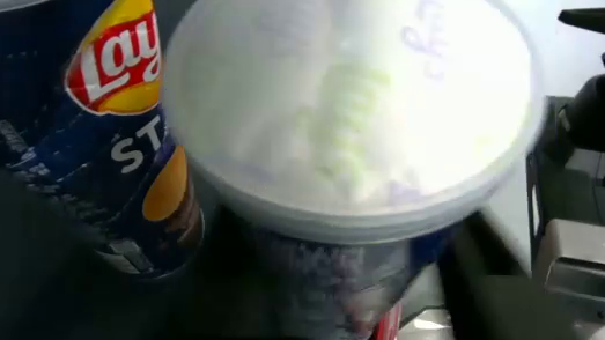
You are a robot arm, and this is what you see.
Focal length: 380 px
Prompt: How far does the point at (131, 249) lie from the point of view of this shot in millimetres? Format: JSON
Response: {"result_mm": 204}

Prompt: Estimate the true distance between the point at (53, 120) and the point at (89, 57). Answer in millimetres. Format: JSON
Response: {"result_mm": 24}

Prompt: Give the depth of the point at (126, 19) relative to the camera. Answer in millimetres. Format: JSON
Response: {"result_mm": 120}

Prompt: Find the depth of the point at (91, 279). Answer in millimetres. Format: JSON
Response: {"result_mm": 253}

